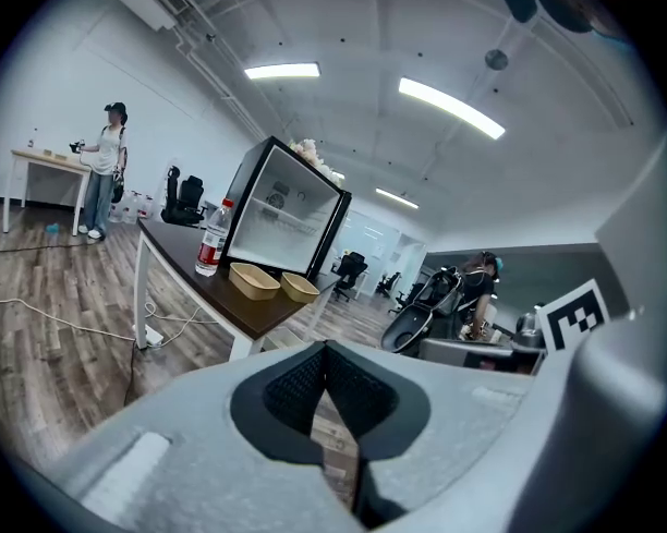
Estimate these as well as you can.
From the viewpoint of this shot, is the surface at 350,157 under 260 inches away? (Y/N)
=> Y
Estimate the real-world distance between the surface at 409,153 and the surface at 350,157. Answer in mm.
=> Approximately 1696 millimeters.
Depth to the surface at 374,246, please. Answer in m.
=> Its depth is about 5.127 meters.
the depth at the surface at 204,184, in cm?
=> Around 262.9 centimeters.
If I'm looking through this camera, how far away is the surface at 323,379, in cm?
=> About 9.9 centimeters.
